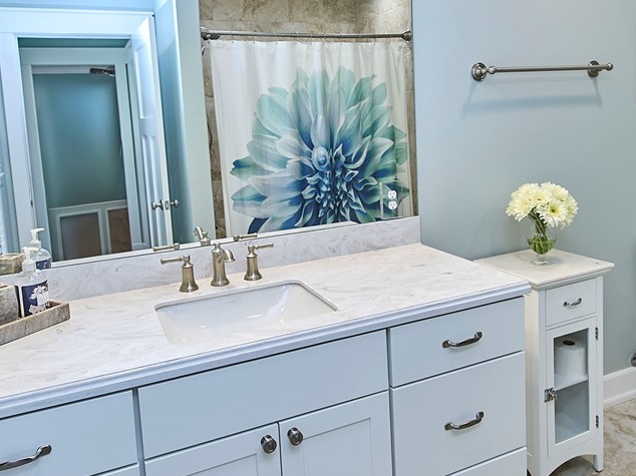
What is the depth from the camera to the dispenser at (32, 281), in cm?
135.0
